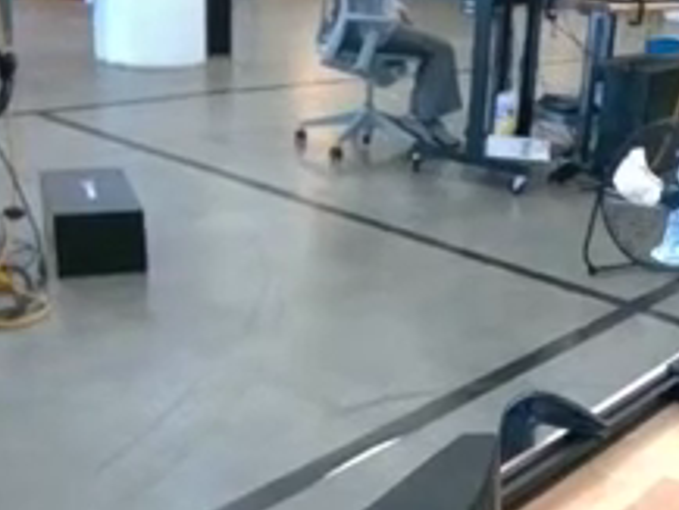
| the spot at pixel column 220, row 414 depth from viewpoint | 9.3 feet |
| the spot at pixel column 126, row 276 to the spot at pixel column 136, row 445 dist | 3.8 feet |
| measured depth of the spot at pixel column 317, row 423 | 9.1 feet |
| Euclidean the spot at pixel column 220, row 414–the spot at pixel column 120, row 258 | 3.7 feet |
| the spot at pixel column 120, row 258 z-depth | 12.4 feet |
